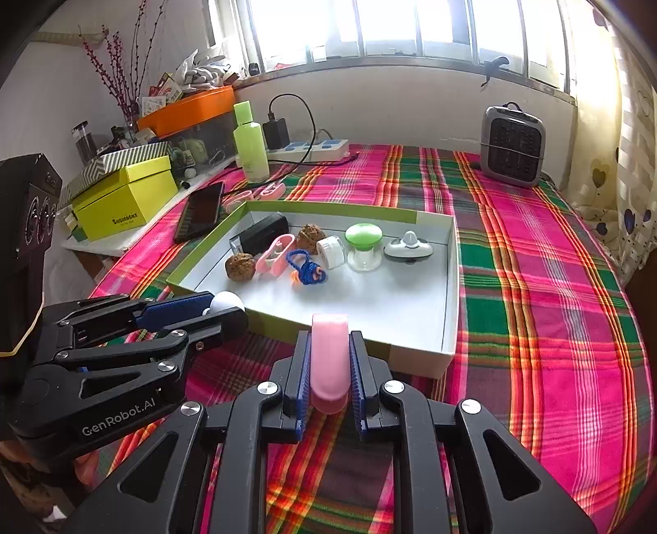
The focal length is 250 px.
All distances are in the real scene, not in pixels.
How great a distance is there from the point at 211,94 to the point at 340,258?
1.871 ft

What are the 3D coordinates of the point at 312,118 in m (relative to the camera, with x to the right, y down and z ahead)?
(-0.037, -0.410, 0.566)

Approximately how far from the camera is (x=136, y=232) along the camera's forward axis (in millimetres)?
398

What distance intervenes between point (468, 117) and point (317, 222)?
509mm

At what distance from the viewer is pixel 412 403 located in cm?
6.9

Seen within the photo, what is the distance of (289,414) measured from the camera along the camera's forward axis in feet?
0.24

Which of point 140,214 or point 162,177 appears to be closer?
point 140,214

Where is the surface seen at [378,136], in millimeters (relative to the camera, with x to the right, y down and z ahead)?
(133, -354, 568)

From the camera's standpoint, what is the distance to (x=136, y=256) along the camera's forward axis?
0.32 meters

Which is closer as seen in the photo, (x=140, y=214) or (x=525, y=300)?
(x=525, y=300)

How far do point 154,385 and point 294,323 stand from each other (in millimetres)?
97

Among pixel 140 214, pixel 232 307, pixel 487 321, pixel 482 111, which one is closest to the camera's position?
pixel 232 307

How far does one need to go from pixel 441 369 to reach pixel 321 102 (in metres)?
0.66

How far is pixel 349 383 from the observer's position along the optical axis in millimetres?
101

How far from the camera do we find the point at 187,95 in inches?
16.60

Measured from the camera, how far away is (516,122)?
25.7 cm

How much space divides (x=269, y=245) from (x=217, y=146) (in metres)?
0.51

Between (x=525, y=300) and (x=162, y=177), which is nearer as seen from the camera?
(x=525, y=300)

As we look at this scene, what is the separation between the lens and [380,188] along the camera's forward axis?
0.34 metres

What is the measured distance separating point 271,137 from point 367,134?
25.1 cm

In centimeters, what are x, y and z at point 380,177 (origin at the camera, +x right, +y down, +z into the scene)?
(8.6, -15.8, 37.8)

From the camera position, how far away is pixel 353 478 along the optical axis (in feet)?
0.36

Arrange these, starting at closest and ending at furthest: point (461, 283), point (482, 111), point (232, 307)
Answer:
point (232, 307), point (461, 283), point (482, 111)
